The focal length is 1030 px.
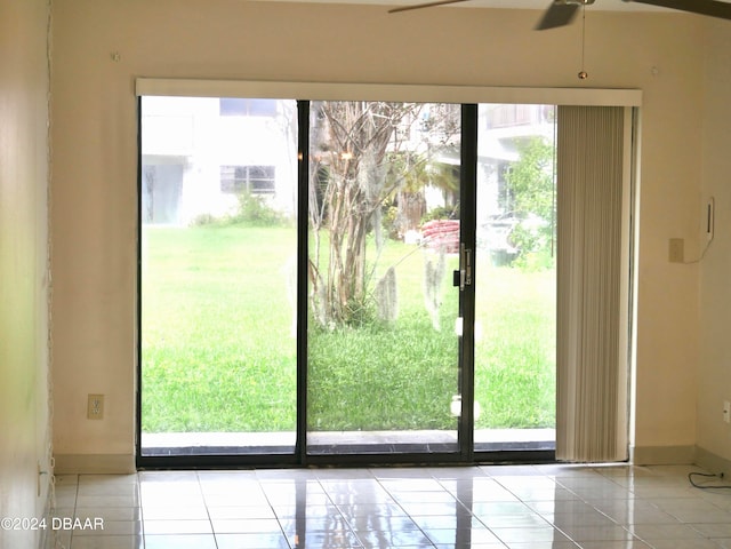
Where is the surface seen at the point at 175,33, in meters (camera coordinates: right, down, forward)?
(-0.98, -1.23, 5.29)

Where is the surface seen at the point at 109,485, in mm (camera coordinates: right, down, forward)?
(-1263, 1038, 5074)

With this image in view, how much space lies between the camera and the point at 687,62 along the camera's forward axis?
5.68 m

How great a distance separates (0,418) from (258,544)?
1.76 metres

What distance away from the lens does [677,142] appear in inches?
223

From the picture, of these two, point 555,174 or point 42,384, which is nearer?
point 42,384

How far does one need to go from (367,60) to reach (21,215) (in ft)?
8.17

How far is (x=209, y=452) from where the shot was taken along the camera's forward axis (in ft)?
18.1

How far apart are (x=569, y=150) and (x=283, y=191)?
156 centimetres

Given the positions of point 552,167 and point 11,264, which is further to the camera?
point 552,167

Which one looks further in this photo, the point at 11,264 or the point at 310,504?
the point at 310,504

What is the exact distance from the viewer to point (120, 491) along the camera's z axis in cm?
498

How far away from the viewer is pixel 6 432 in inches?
109

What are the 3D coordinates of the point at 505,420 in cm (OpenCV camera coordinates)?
(78, 81, 574)

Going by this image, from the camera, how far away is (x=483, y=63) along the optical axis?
5.52 meters

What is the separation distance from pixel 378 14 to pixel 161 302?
6.23ft

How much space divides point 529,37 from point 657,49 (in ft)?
2.38

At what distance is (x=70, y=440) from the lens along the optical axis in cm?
530

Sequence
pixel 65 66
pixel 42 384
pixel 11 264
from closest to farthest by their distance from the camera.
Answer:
pixel 11 264
pixel 42 384
pixel 65 66

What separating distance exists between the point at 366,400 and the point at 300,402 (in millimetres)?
356

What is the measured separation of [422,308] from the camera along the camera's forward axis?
18.5 feet

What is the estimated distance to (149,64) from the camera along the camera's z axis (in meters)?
5.27

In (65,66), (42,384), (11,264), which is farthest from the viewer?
(65,66)
